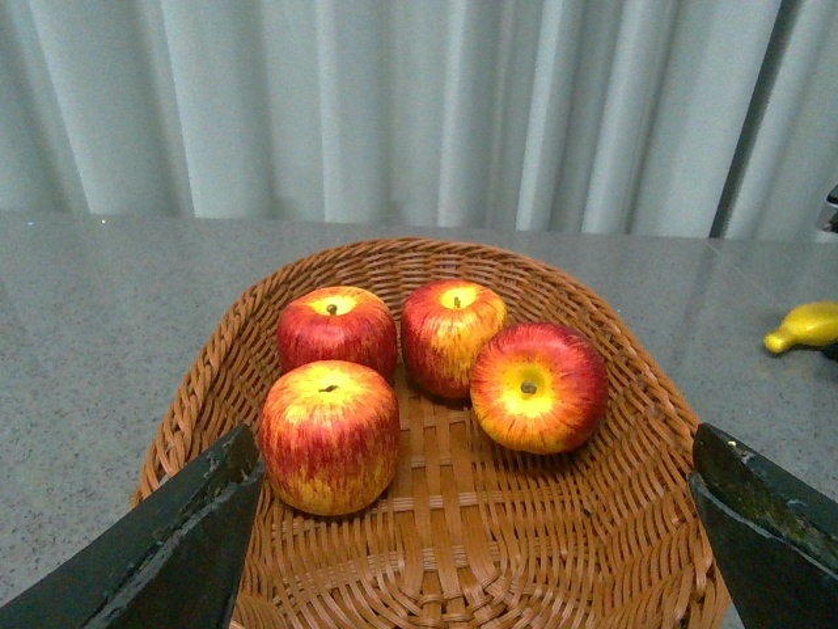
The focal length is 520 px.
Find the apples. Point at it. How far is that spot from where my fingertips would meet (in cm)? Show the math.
Where the fingertips would meet: at (464, 433), depth ≈ 10.2 cm
Apples: at (330, 434), depth ≈ 22.7 cm
Forward = object depth - fingertip depth = 22.7 - 10.2 = 12.5 cm
Right of the fingertips ≈ -4.7 cm
Down from the fingertips ≈ 2.7 cm
Distance = sqrt(forward^2 + right^2 + down^2) = sqrt(12.5^2 + (-4.7)^2 + 2.7^2) = 13.6 cm
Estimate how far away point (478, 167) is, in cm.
64.5
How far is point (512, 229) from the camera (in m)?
0.676
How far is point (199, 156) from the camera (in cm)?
62.0
